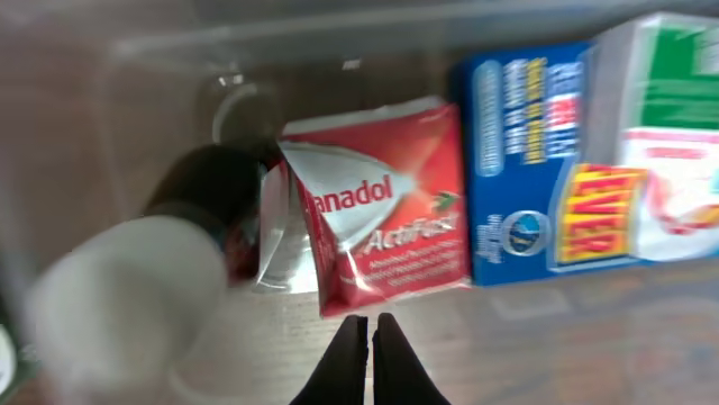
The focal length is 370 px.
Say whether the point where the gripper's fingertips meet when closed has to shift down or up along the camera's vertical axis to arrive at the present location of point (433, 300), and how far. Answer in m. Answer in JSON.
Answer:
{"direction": "down", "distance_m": 0.020}

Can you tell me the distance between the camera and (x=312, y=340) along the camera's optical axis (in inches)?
7.85

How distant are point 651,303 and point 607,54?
16.2cm

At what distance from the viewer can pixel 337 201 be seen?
0.457 feet

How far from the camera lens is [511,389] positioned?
21.9cm

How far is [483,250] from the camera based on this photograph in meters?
0.159

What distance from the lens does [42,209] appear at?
17.2cm

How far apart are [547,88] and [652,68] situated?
0.033 meters

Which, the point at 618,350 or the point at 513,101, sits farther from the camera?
the point at 618,350

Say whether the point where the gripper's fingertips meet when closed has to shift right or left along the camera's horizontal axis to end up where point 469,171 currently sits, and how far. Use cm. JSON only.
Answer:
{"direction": "right", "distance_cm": 4.6}

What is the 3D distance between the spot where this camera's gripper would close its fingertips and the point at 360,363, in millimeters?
27

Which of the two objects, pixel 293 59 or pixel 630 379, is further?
pixel 630 379

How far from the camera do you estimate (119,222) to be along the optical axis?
0.578 ft

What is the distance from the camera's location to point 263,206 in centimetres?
11.9

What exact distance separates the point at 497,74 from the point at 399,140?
0.155ft

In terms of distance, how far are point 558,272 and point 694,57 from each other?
0.310 feet

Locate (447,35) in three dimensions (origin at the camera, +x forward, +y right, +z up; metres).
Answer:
(0.169, 0.040, 0.078)

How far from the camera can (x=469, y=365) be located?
0.697 feet

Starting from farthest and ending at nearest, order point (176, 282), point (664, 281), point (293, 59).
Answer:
point (664, 281)
point (293, 59)
point (176, 282)

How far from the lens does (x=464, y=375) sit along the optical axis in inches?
8.42

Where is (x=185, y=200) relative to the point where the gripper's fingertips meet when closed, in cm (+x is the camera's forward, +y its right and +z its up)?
(0.2, -4.6, 3.4)

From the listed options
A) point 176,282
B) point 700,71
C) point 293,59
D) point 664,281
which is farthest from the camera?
point 664,281

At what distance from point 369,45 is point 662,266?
0.677ft

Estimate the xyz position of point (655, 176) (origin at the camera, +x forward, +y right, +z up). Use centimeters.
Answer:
(15.8, 12.9, 1.2)

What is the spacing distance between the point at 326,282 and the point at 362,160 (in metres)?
0.055

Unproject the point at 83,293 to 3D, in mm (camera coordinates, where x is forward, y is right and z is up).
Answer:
(64, -49, -16)

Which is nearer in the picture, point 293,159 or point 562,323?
point 293,159
